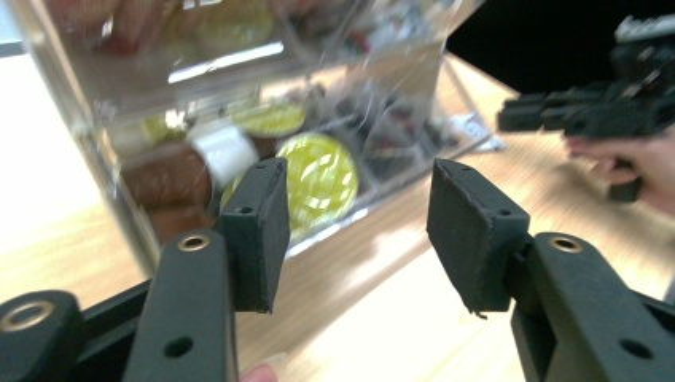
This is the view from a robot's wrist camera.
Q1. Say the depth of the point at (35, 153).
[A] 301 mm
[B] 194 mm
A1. A

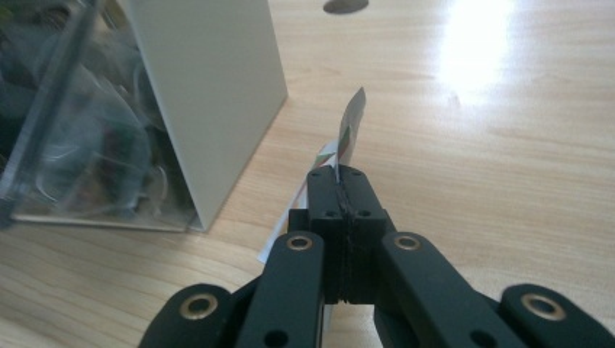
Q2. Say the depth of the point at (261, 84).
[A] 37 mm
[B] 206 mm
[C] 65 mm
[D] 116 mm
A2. B

